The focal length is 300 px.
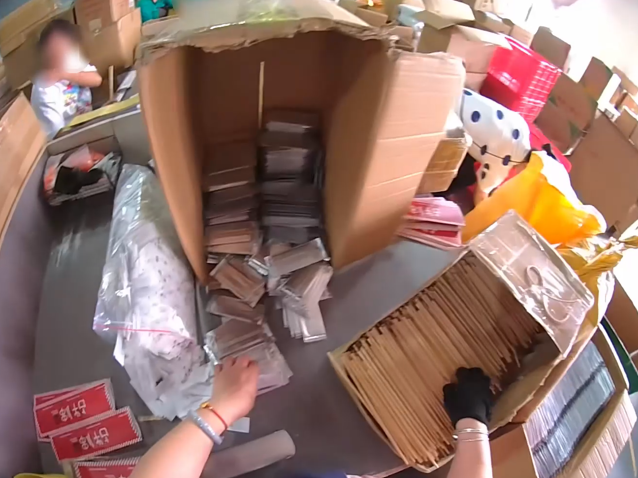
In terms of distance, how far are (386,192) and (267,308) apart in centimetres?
32.8

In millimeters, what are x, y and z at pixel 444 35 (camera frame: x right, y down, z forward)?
(740, -1272, 1396)

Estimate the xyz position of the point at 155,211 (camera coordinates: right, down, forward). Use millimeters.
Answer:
(-325, -57, 526)

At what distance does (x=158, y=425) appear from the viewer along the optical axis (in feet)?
1.41

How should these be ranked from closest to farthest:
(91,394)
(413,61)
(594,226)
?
1. (413,61)
2. (91,394)
3. (594,226)

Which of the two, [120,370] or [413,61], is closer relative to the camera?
[413,61]

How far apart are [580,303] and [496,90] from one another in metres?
1.88

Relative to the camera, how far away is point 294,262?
0.62m

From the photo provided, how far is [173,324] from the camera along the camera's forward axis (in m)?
0.46

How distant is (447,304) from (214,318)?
0.49 metres

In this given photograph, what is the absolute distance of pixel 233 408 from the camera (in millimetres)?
385

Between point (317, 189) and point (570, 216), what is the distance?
674mm

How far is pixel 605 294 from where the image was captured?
53.8 cm

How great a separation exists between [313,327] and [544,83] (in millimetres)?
2354

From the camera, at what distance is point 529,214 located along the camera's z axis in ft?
2.16

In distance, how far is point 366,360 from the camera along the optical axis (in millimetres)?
499

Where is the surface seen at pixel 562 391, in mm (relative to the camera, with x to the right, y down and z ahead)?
(693, 428, 548)

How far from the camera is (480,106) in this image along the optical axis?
111.3 cm

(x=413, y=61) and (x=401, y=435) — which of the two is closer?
(x=413, y=61)

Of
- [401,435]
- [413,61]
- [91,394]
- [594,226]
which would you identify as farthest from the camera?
[594,226]

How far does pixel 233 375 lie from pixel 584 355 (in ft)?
3.21

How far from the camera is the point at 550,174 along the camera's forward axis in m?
0.55

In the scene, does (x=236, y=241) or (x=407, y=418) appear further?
(x=236, y=241)
